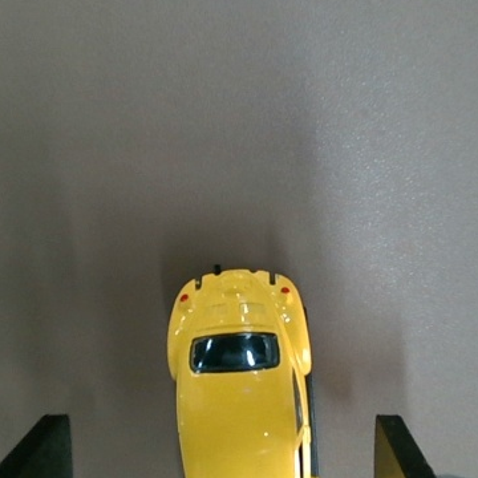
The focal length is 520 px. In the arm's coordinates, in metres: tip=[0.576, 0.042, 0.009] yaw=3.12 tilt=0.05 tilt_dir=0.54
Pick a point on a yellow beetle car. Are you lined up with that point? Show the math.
Yellow beetle car: pixel (246, 417)
Going straight down, the gripper lands at: (224, 424)
Offset right in the picture ~ 0.009 m
Offset up in the picture ~ 0.007 m
Picture right, in the arm's axes = (cos(yaw), sin(yaw)) = (cos(3.12), sin(3.12)) = (-1.000, 0.022)
Picture up, in the arm's axes = (-sin(yaw), cos(yaw)) = (-0.022, -1.000)
Move = offset right * picture right + offset up * picture up = 0.009 * (-1.000, 0.022) + 0.007 * (-0.022, -1.000) = (-0.009, -0.007) m
Target = tip + move = (0.576, 0.042) + (-0.009, -0.007) = (0.567, 0.035) m
Length of the move = sqrt((-0.009)**2 + (-0.007)**2) = 0.011 m
Lined up (within 0.02 m)? 0.011 < 0.02, so yes
